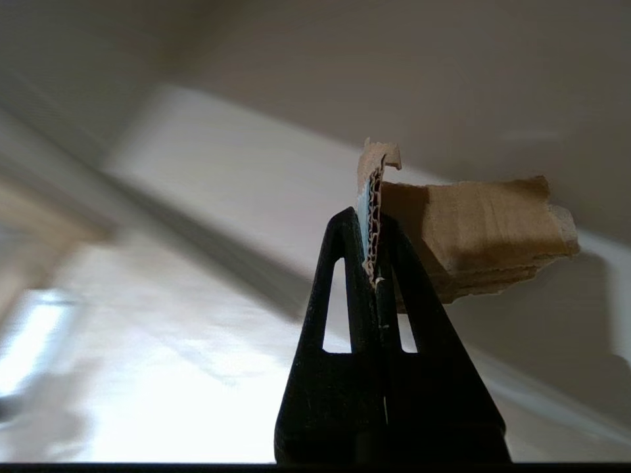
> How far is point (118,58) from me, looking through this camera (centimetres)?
24.0 centimetres
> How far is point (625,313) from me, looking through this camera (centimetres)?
15.9 centimetres
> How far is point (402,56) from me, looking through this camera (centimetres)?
23.5 centimetres
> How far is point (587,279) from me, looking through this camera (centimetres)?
16.7 centimetres
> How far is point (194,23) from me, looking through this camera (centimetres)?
27.0 centimetres
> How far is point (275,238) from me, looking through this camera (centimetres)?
21.5 centimetres
